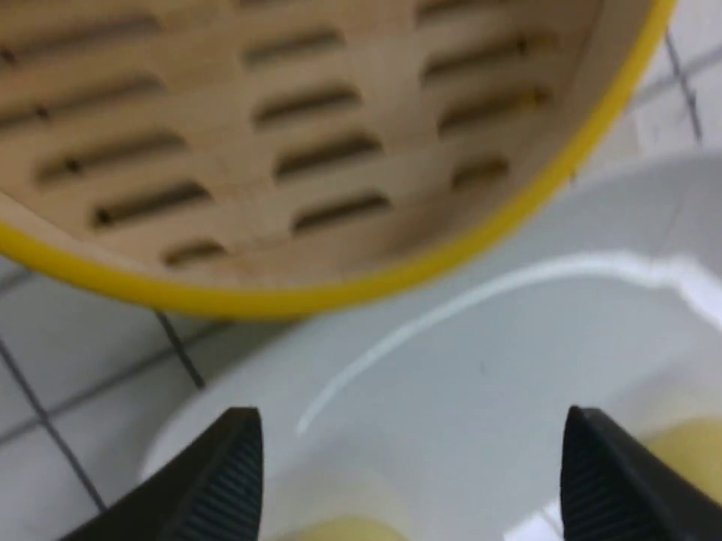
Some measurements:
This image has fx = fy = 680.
what depth is the surface at (376, 236) at
Answer: around 18.9 centimetres
Estimate how far from the lens the surface at (677, 83) is.
Answer: around 23.8 centimetres
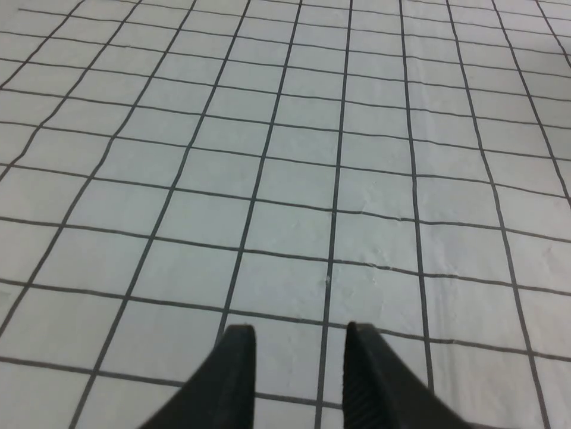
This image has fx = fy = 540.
what depth is the surface at (505, 195) at
Answer: around 34.3 centimetres
Estimate how far from the lens the surface at (540, 330) is.
Answer: around 26.9 centimetres
